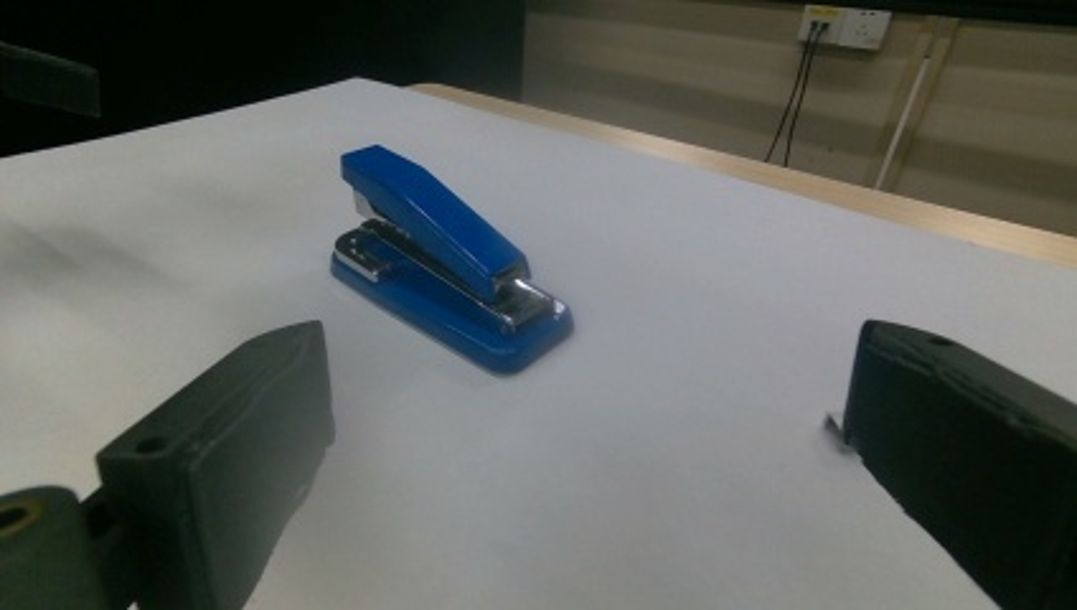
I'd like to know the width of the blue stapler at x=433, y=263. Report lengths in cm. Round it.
6
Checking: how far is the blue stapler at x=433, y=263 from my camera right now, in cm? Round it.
26
